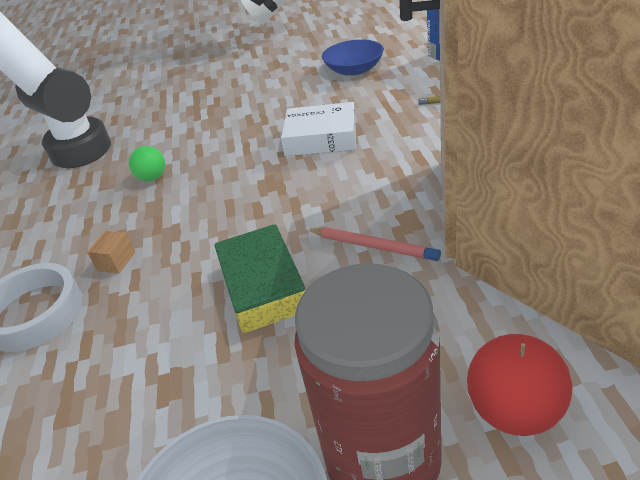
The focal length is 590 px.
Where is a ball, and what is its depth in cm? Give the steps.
Location: (146, 163)
Edges: (129, 163), (164, 163)
Span in pixels = 164 - 129 = 35 px
Physical span ~ 4.0 cm
Distance from the camera = focal length * physical span / span in pixels = 590 * 4.0 / 35 = 67.4 cm
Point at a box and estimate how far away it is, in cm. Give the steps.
Location: (319, 129)
Edges: (282, 132), (355, 125)
Span in pixels = sqrt((355 - 282)**2 + (132 - 125)**2) = 73 px
Physical span ~ 8.8 cm
Distance from the camera = focal length * physical span / span in pixels = 590 * 8.8 / 73 = 71.1 cm
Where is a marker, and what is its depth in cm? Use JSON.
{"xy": [378, 243], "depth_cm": 56.0}
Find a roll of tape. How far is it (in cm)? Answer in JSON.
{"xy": [48, 320], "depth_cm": 52.8}
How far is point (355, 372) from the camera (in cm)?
28.4
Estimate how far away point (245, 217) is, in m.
0.638
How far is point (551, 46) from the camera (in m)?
0.350
